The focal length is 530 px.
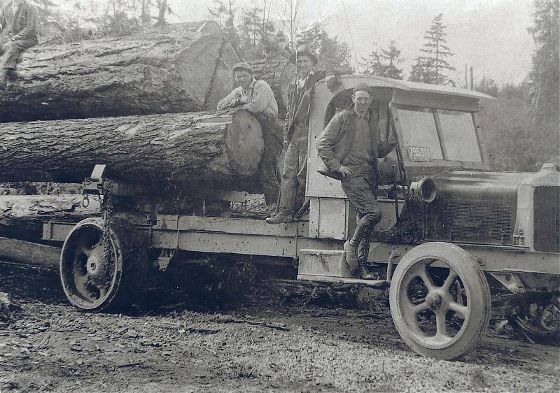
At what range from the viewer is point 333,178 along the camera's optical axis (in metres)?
5.20

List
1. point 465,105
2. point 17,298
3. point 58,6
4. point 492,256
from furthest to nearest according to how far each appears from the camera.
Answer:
point 58,6
point 17,298
point 465,105
point 492,256

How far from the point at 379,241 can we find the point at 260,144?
1933mm

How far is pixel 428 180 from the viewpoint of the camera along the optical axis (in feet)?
15.8

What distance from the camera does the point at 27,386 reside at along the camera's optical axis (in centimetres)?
370

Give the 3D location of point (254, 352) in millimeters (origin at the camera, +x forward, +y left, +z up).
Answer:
(4566, 219, -1334)

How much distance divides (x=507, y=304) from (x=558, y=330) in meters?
1.06

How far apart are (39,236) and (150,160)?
2.74 m

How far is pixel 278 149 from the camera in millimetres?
6477

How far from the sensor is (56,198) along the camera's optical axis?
7.26 metres

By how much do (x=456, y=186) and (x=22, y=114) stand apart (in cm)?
572

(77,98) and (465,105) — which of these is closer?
(465,105)

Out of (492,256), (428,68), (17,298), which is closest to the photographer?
(492,256)

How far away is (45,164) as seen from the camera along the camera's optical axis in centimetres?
663

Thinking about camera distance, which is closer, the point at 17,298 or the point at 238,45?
the point at 17,298

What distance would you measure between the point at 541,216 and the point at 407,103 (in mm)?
1639

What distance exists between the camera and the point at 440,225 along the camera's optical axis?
4.93 meters

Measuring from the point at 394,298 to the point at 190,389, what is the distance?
1881mm

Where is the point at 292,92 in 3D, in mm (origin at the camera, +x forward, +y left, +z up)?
(5941, -144, 1159)

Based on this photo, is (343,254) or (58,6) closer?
(343,254)

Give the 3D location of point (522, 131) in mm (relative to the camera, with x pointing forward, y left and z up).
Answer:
(17500, -7963, 2126)

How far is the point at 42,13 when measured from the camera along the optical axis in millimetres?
9617

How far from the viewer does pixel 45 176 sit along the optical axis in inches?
271
